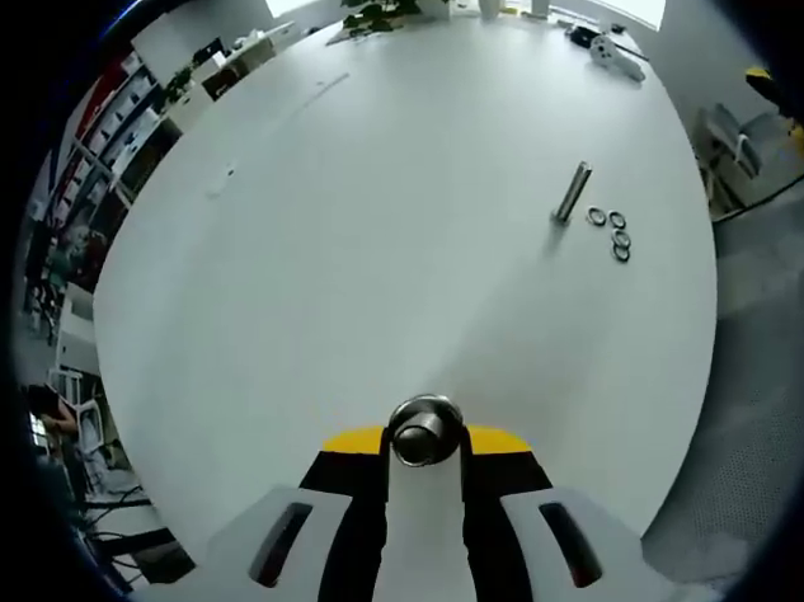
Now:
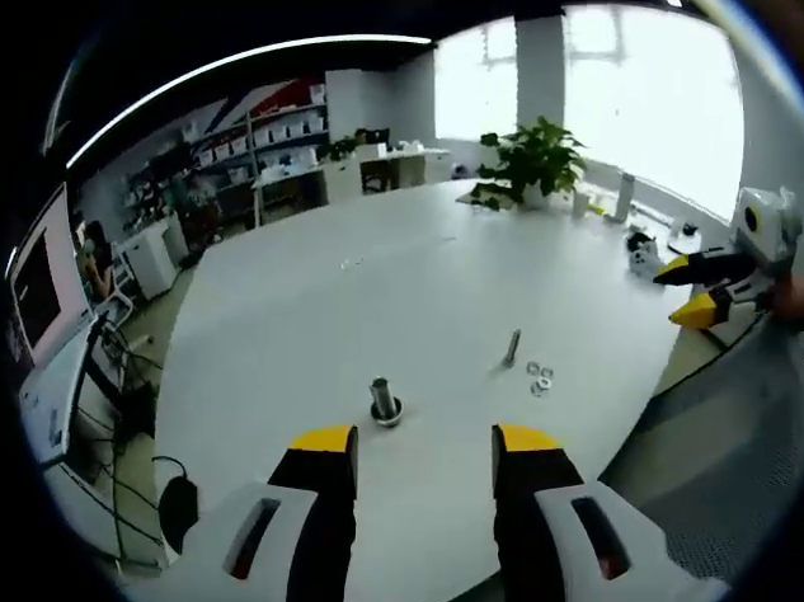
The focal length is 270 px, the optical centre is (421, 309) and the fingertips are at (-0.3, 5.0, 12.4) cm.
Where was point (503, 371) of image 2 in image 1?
[561, 235]
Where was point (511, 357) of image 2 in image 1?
[567, 210]
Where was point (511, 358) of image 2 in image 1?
[567, 212]
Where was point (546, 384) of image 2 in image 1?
[624, 237]
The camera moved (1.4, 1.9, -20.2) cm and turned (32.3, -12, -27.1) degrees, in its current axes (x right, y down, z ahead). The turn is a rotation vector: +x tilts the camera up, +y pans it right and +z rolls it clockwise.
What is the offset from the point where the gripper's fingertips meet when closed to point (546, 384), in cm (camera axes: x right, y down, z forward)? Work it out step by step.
Match in image 1: (624, 237)
Lens distortion: too large to triangulate
Depth by eye: about 31.0 cm
Right of the camera: about 16.1 cm
Down from the camera: about 9.6 cm
From the fingertips = (right, down, depth) - fingertips = (16.1, 9.6, 31.0) - (-0.3, 5.0, 12.4) = (16.4, 4.6, 18.6) cm
Between the fingers? no
